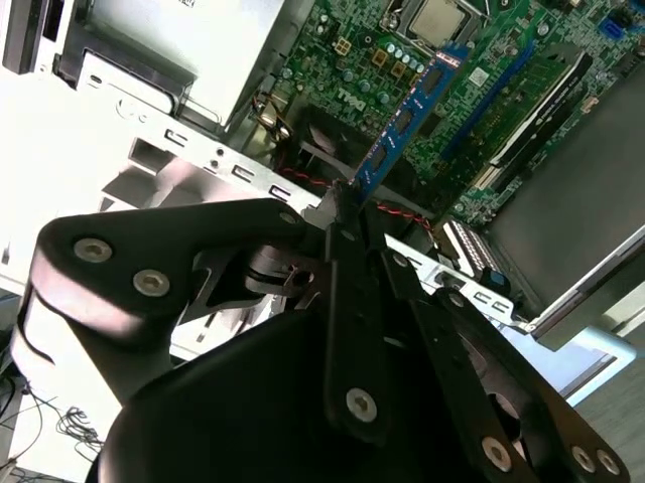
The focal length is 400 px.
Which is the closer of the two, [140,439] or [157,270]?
[140,439]

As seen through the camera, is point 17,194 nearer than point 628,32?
No

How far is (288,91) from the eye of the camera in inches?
13.23

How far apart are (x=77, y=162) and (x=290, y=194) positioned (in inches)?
11.28

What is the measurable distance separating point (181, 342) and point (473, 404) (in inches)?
19.46

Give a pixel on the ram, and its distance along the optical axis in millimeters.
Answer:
(408,114), 144 millimeters

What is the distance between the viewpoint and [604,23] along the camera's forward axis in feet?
0.994

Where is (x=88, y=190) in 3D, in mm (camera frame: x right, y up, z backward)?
(-237, 49, -403)

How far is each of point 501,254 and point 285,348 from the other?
1.089ft

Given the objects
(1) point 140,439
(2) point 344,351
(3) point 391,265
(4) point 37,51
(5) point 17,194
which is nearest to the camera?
(1) point 140,439

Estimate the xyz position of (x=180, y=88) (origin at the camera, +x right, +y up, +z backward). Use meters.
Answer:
(-0.069, 0.074, -0.194)

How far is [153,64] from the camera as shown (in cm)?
19.0

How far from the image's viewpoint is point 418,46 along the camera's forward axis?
312mm

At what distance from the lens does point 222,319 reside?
1.591 ft

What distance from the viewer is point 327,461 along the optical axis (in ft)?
0.200

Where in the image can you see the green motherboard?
(475, 39)

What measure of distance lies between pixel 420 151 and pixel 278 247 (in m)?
0.285

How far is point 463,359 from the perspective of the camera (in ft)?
0.285

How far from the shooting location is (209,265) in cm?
9.4
